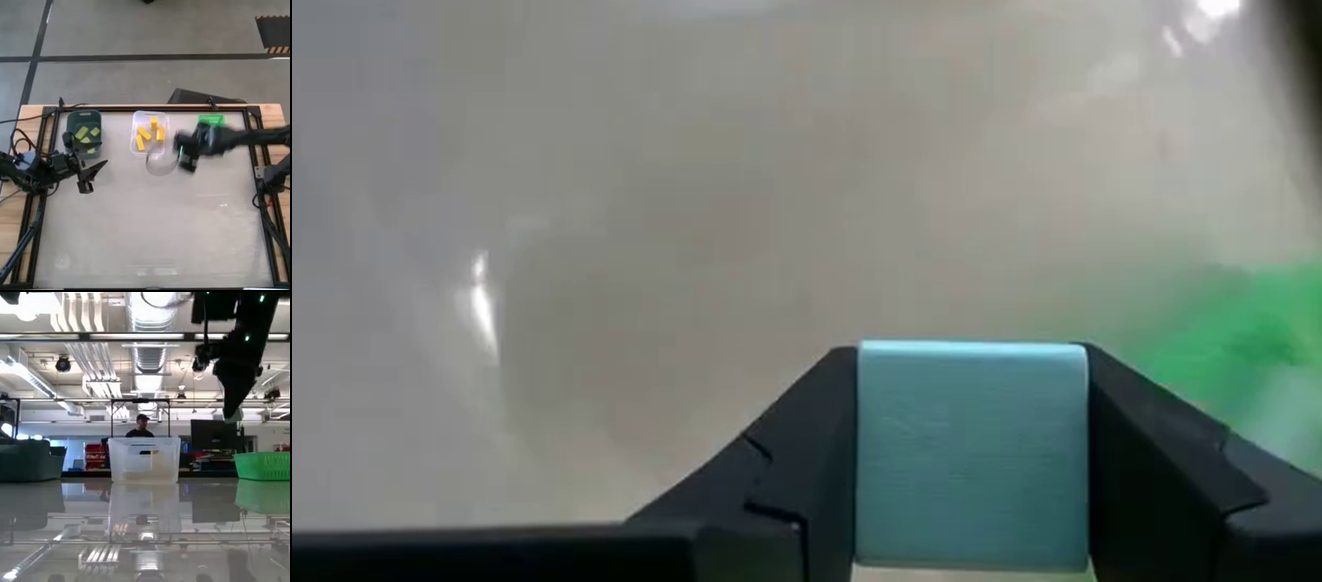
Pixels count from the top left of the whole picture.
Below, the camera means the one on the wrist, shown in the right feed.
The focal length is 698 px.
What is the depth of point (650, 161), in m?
0.209
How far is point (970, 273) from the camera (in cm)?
25.1
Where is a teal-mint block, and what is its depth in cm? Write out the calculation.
Location: (970, 452)
Opposite edges: (972, 342), (972, 569)
Span in pixels = 569 - 342 = 227 px
True span ~ 2.8 cm
Depth = focal length * true span / span in pixels = 698 * 2.8 / 227 = 8.6 cm
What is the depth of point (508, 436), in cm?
19.8
